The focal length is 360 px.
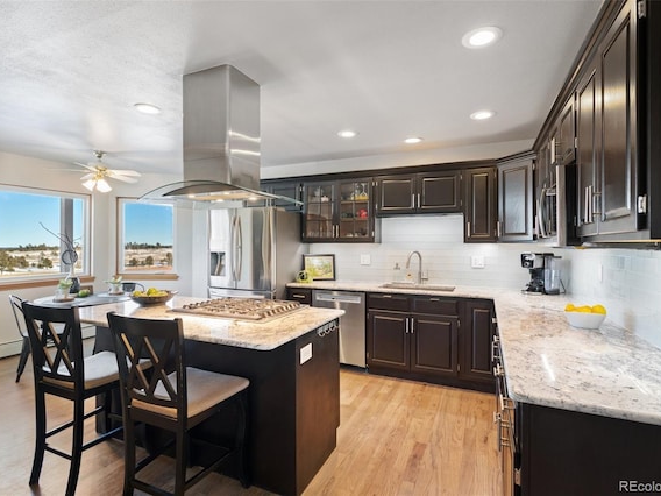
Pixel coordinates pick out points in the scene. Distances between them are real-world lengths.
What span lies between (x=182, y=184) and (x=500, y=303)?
8.44 feet

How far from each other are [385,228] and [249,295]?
182cm

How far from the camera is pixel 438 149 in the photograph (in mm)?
4128

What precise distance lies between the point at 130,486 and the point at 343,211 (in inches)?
130

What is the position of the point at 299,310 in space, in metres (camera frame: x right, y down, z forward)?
(-0.21, 0.43, 2.43)

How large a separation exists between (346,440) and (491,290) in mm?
2131

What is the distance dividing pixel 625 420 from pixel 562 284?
262cm

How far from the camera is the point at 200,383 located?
6.10 feet

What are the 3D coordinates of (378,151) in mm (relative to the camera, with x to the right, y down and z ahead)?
(574, -1149, 4277)

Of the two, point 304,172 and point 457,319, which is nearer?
point 457,319

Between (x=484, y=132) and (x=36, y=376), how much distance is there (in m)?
3.96

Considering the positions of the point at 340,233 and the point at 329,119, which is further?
the point at 340,233

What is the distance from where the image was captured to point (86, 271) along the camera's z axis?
5.10 metres

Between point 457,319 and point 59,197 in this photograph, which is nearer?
point 457,319

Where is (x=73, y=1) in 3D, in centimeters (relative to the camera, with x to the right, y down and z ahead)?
(-114, -109, 156)

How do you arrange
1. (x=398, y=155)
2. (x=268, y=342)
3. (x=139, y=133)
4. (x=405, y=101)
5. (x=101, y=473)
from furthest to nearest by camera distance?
1. (x=398, y=155)
2. (x=139, y=133)
3. (x=405, y=101)
4. (x=101, y=473)
5. (x=268, y=342)

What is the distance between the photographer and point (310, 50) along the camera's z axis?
1987mm

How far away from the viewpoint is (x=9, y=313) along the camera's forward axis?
428 centimetres

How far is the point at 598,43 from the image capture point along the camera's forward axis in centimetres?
149

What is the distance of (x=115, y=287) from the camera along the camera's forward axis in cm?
406

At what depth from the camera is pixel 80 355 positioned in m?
1.83

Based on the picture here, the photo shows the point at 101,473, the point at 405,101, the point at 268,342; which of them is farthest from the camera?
the point at 405,101

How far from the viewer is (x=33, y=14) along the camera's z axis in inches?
64.8
